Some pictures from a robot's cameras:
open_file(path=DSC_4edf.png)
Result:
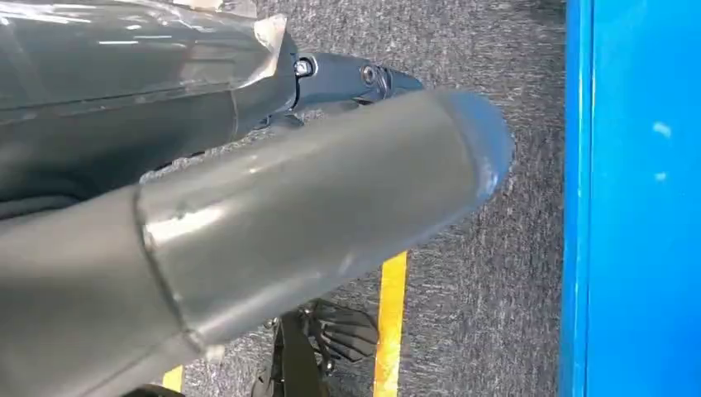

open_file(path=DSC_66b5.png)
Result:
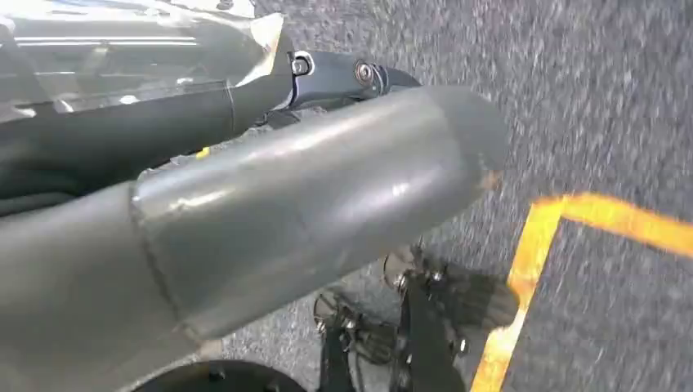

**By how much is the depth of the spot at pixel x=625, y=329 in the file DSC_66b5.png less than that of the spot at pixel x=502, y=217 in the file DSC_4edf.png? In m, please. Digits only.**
0.101

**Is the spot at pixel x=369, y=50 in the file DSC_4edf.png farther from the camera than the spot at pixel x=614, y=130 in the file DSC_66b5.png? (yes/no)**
Yes

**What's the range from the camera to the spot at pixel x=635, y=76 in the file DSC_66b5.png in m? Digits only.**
0.304

